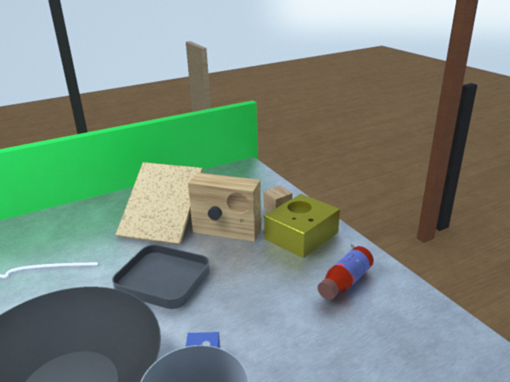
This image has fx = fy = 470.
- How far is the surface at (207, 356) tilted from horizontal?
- 89 degrees
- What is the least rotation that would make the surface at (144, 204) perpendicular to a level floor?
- 58 degrees
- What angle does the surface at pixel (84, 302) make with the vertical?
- 41 degrees
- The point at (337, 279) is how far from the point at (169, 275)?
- 281 millimeters
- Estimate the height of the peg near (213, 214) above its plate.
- 11 millimeters
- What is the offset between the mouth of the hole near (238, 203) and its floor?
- 6 millimeters
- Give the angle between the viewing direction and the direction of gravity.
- 62 degrees
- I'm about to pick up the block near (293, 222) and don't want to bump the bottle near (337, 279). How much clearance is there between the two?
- 69 millimeters
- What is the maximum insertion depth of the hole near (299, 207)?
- 12 millimeters
